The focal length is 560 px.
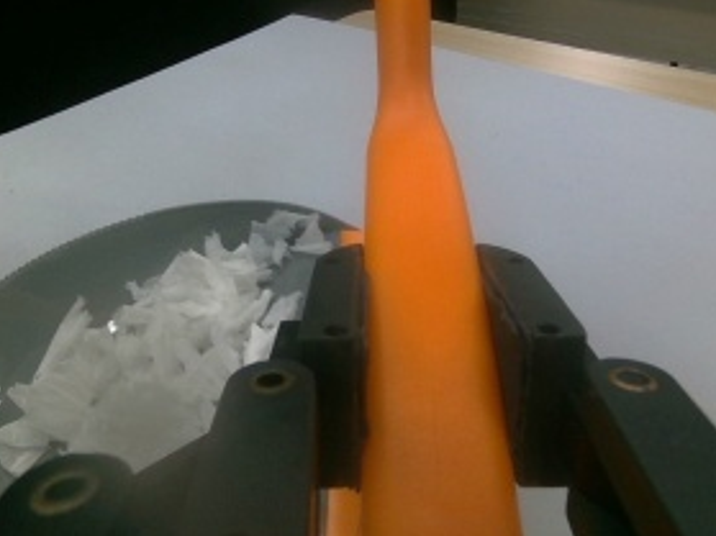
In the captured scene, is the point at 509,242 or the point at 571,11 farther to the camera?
the point at 571,11

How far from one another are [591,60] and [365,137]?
0.724 feet

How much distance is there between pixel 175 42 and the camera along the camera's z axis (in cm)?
69.6

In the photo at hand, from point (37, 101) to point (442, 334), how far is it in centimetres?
64.4

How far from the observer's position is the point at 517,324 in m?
0.081

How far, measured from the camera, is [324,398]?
0.080m

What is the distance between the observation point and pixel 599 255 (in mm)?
241

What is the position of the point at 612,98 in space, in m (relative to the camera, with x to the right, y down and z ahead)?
(0.161, -0.107, 0.346)

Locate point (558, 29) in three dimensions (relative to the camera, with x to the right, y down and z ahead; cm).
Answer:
(51.3, -61.1, 139.9)

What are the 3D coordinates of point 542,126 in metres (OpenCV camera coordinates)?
(0.111, -0.085, 0.330)

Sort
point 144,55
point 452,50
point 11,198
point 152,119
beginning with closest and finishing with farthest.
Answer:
point 11,198 → point 152,119 → point 452,50 → point 144,55

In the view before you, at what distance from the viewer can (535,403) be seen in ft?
0.256

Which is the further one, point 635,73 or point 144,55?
point 144,55

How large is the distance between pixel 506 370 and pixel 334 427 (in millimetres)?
27

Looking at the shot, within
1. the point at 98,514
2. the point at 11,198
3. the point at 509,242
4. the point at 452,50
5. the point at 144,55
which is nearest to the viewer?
the point at 98,514

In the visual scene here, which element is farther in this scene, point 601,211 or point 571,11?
point 571,11

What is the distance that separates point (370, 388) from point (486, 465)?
2.1cm

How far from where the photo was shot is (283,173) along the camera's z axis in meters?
0.326

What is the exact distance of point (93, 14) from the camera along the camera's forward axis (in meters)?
0.608

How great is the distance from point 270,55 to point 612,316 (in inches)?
14.73

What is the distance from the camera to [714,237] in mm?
240

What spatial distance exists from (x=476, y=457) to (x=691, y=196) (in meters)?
0.244

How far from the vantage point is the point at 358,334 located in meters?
0.081
